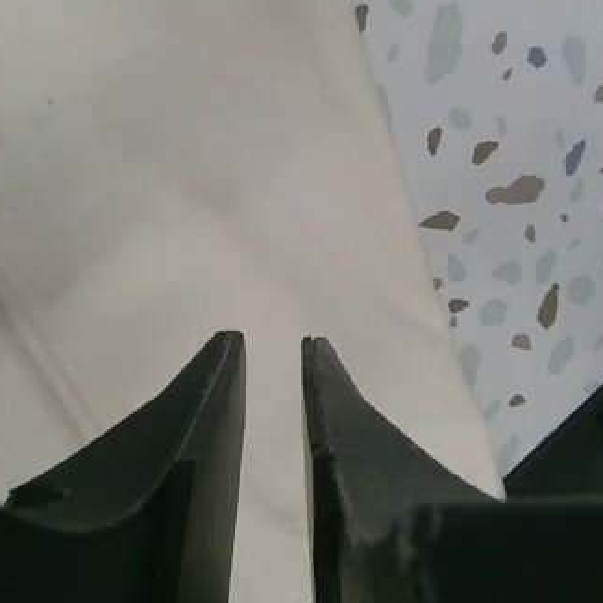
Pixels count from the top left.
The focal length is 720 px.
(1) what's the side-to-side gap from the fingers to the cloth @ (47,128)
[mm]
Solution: Approximately 61 mm to the left.
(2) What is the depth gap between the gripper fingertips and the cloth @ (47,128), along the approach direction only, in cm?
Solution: About 6.5 cm.
